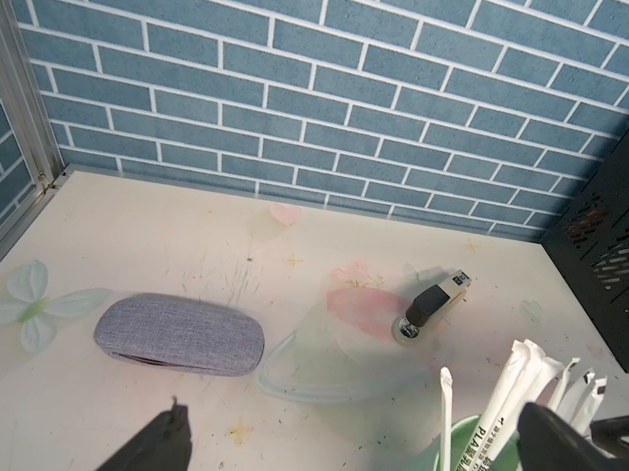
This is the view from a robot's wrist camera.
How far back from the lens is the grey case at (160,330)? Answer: 35.0 cm.
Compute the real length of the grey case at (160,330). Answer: 16.2 cm.
